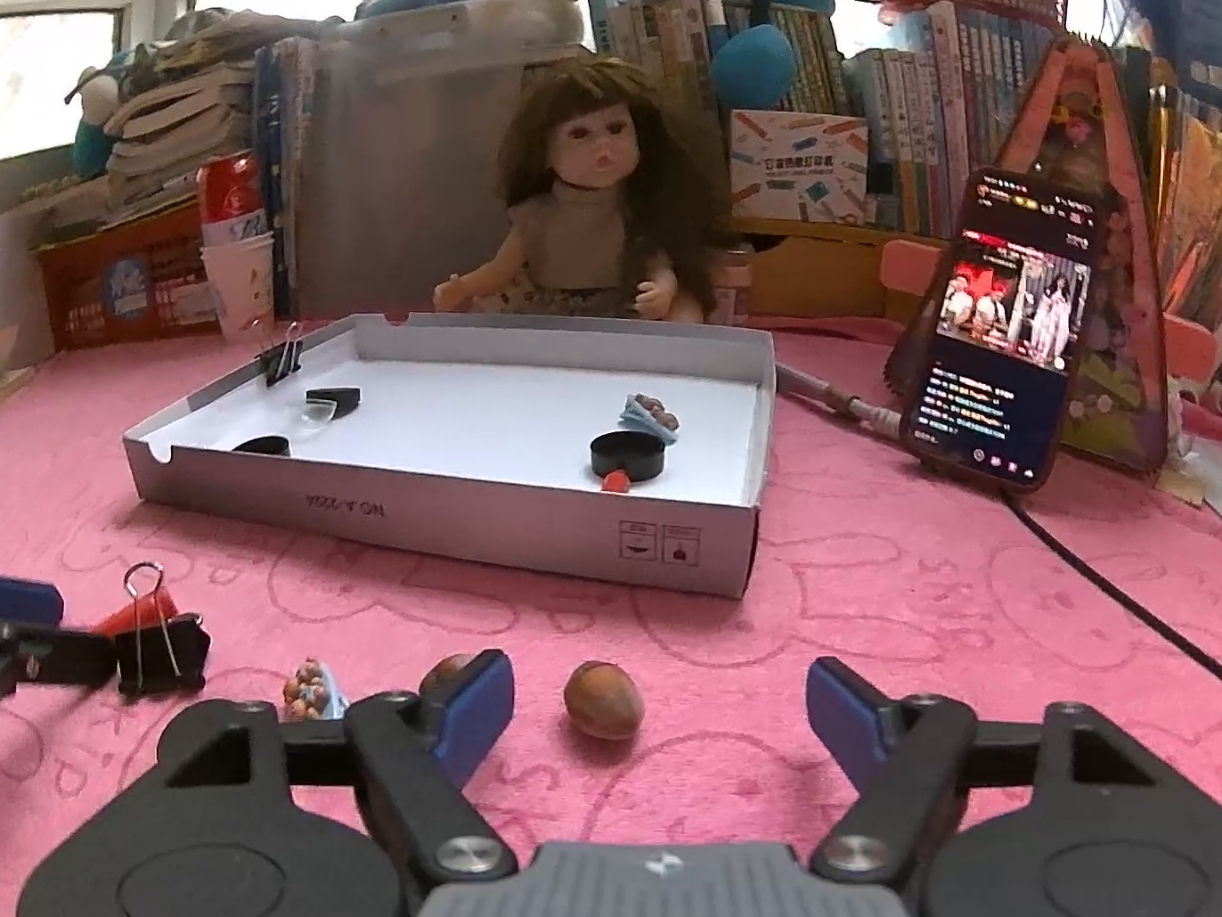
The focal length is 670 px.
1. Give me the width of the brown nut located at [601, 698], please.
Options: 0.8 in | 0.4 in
0.8 in
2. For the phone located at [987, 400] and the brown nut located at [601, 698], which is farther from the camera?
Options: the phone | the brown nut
the phone
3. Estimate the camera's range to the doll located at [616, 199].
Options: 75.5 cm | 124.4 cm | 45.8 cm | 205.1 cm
45.8 cm
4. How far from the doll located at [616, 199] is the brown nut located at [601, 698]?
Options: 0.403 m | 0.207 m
0.403 m
